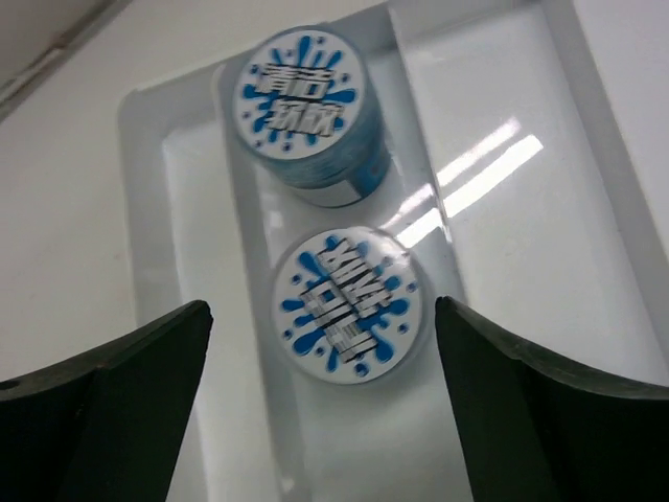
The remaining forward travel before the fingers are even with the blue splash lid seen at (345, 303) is 2.8 cm.
